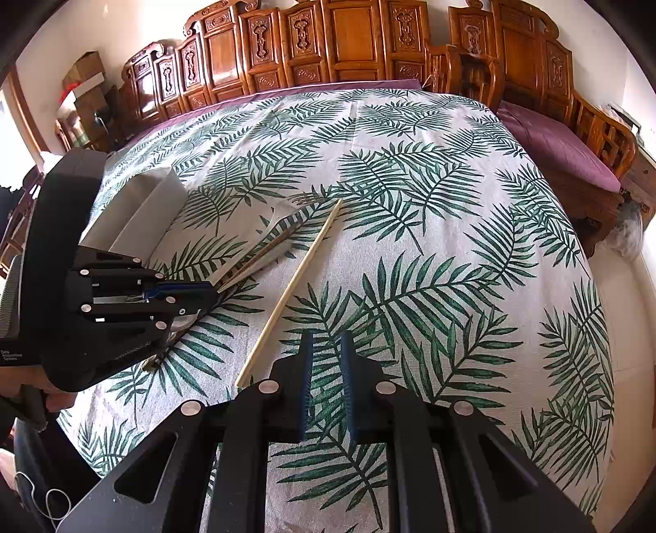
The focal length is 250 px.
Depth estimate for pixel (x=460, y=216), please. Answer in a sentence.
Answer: The depth at pixel (x=460, y=216) is 8.7 inches.
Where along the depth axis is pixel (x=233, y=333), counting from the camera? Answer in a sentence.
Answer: Pixel (x=233, y=333) is at a depth of 7.3 inches.
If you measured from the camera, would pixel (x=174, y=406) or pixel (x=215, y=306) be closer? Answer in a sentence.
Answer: Between pixel (x=174, y=406) and pixel (x=215, y=306), the one that comes first in depth is pixel (x=174, y=406).
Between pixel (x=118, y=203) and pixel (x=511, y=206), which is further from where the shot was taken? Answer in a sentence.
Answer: Of the pair pixel (x=511, y=206) and pixel (x=118, y=203), the one farther out is pixel (x=118, y=203).
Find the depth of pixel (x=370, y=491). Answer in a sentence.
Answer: The depth at pixel (x=370, y=491) is 4.4 inches.
